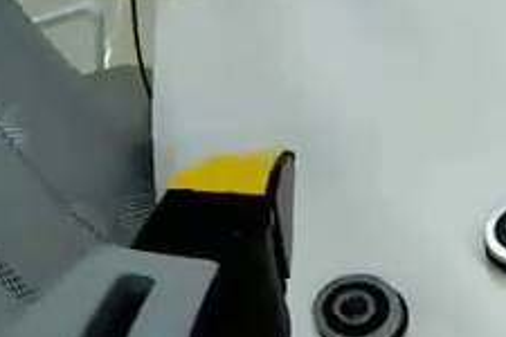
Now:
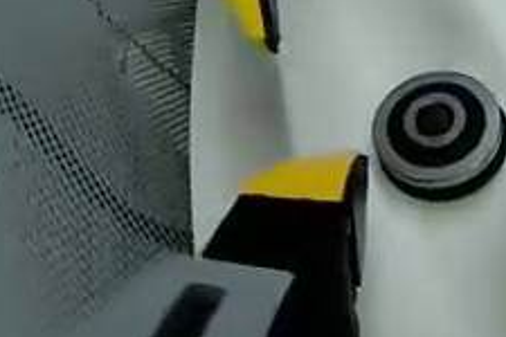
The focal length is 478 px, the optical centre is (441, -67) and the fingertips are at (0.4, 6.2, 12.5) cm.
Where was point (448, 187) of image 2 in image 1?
out of view
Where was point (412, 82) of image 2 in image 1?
[337, 281]
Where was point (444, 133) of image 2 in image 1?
[360, 315]
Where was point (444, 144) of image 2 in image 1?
[361, 323]
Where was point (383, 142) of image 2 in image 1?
[320, 317]
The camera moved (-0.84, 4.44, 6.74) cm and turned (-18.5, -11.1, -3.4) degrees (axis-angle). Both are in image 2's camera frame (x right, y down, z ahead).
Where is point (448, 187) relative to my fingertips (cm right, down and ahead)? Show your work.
Match in image 1: out of view, so can't triangulate
Depth by eye ≈ 12.6 cm
Right of the camera ≈ 0.2 cm
Down from the camera ≈ 7.5 cm
From the fingertips = (right, down, depth) - fingertips = (0.2, 7.5, 12.6) - (0.4, 6.2, 12.5) = (-0.2, 1.3, 0.1) cm
Between the fingers? maybe
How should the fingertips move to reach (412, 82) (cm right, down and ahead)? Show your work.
Match in image 1: (337, 281)
Lens distortion: too large to triangulate
Depth by eye ≈ 15.4 cm
Right of the camera ≈ -1.0 cm
Down from the camera ≈ 5.0 cm
From the fingertips = (right, down, depth) - fingertips = (-1.0, 5.0, 15.4) - (0.4, 6.2, 12.5) = (-1.4, -1.2, 2.9) cm
Between the fingers? no
